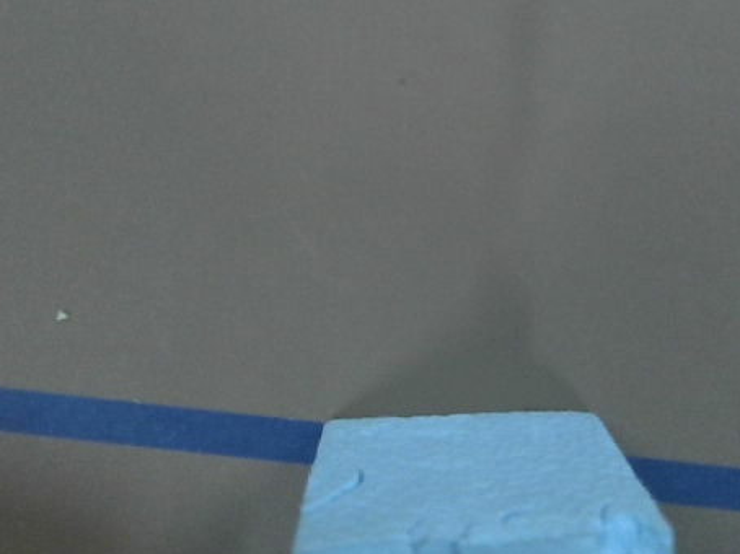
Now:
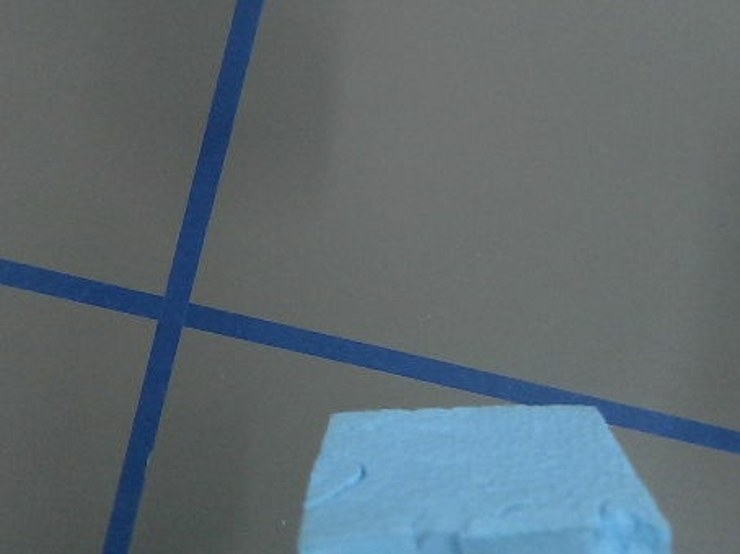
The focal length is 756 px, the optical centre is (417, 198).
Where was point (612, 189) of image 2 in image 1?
out of view
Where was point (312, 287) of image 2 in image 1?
out of view
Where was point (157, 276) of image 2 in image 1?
out of view
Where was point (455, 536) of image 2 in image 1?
moved
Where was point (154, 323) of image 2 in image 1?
out of view
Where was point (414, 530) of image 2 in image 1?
moved
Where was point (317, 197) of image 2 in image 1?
out of view
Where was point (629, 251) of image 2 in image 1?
out of view
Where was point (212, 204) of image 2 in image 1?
out of view
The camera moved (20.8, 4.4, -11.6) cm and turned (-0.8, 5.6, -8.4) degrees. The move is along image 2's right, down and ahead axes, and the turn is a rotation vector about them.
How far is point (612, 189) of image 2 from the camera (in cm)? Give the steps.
In image 1: out of view, so can't triangulate
Depth ≈ 31.7 cm
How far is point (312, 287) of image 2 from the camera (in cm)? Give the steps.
In image 1: out of view, so can't triangulate
Depth ≈ 30.9 cm
